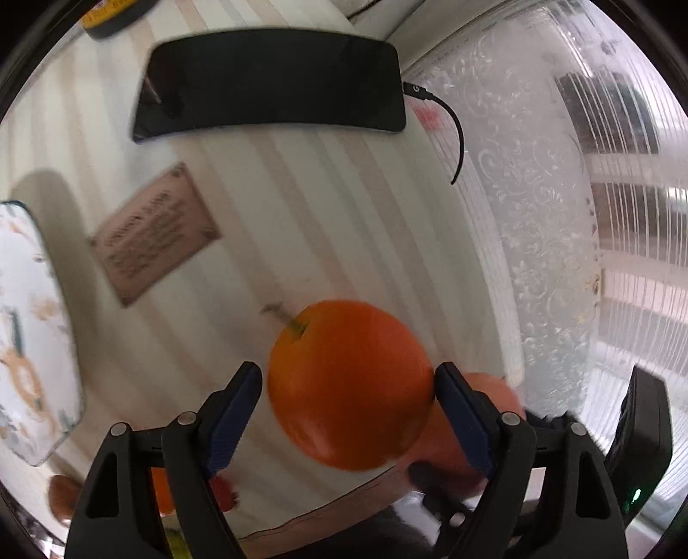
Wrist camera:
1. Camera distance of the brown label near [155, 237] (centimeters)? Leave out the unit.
13.5
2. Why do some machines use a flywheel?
A flywheel stores rotational energy and helps keep the machine's speed steady.
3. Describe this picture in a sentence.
A wrist or gripper camera looks down at a striped tablecloth with a round orange fruit between the gripper's fingers, a black phone-like object, a brown label and part of a patterned dish.
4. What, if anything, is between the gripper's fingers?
A round orange fruit with a stem
